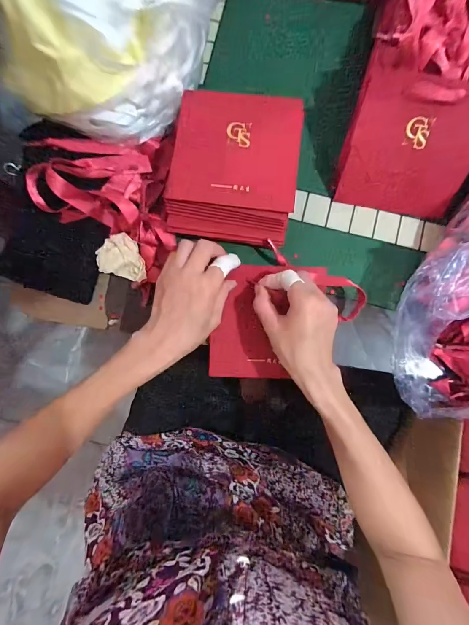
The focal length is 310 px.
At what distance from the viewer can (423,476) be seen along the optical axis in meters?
0.44

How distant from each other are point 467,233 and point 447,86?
0.523 ft

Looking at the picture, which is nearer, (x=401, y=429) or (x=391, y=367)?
(x=391, y=367)

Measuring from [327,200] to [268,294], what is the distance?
16.0 cm

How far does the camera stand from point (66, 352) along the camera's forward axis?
0.88 meters

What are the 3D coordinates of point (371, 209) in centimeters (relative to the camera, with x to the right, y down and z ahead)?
(18.0, -13.5, 40.9)

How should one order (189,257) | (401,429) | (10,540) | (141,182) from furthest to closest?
(10,540) > (401,429) > (141,182) > (189,257)

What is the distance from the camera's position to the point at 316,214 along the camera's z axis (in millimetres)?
408

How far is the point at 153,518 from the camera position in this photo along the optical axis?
0.39m

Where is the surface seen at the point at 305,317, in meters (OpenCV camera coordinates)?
(0.073, 0.005, 0.321)

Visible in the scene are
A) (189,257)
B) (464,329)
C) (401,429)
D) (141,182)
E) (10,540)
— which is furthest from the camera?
(10,540)

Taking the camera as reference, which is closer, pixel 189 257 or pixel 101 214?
pixel 189 257

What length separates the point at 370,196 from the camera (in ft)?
1.32

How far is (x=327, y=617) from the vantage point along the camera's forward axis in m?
0.27

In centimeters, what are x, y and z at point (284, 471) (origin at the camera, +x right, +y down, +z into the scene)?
(7.7, 24.6, 48.1)

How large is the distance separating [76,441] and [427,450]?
0.45m

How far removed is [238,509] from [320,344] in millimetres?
251

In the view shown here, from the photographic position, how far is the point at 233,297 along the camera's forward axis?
38.7 centimetres

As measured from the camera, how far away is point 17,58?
11.03 inches

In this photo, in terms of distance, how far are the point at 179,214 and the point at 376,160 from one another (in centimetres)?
24.9

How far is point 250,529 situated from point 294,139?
47.7 cm

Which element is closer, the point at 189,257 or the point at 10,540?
the point at 189,257

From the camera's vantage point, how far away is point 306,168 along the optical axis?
421 mm
